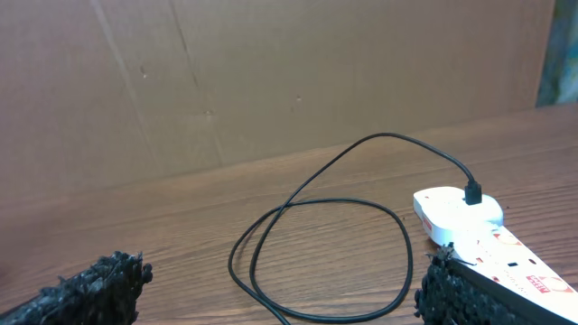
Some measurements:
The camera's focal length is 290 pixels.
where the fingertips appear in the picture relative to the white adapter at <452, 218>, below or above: Below
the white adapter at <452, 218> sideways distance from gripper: Right: 16.4 cm
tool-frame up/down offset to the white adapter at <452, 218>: Down: 10.0 cm
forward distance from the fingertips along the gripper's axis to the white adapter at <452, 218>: 16.9 cm
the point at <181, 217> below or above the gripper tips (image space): Above
